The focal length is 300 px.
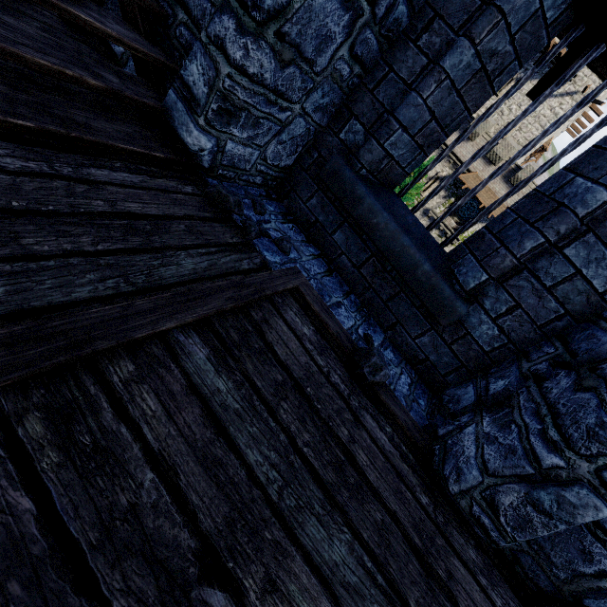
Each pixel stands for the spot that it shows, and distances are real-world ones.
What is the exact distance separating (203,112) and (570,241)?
2905 millimetres

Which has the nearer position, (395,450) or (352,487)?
(352,487)

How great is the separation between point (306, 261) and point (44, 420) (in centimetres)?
233

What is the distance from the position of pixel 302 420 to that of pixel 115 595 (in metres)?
0.95

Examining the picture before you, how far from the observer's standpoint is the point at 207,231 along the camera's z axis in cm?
218

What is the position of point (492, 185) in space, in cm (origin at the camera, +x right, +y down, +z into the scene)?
(1723, -1075, 2764)

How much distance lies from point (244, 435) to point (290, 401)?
14.2 inches

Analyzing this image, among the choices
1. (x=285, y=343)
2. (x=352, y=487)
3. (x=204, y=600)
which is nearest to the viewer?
(x=204, y=600)

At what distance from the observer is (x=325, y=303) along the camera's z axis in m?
2.48

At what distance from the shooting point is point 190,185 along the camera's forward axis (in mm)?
2391

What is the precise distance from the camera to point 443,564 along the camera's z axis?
5.48ft

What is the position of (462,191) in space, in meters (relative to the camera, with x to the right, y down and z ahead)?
(15.24, -10.78, 29.11)

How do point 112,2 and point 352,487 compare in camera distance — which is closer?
point 352,487

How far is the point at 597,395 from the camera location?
1.63 m

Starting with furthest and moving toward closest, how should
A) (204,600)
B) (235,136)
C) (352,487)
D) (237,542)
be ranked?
(235,136) > (352,487) > (237,542) > (204,600)

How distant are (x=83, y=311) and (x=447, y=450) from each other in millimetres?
2281

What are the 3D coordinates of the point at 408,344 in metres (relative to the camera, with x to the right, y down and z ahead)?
(1.07, 0.42, 3.10)

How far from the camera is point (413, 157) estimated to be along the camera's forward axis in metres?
2.96

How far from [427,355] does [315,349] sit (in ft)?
4.98

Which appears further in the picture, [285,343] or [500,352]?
[500,352]

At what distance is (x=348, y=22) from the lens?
2.14m

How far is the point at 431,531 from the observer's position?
5.78ft

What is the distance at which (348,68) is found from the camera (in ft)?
8.32
